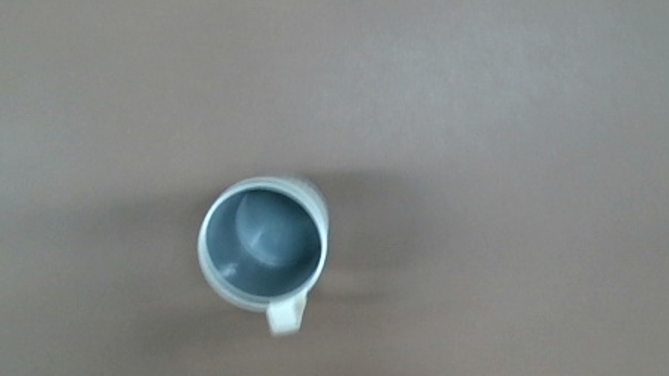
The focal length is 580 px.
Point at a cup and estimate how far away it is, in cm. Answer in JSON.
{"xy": [262, 235], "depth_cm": 45.1}
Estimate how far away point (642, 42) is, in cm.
43.3
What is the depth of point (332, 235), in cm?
46.4
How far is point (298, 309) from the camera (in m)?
0.417
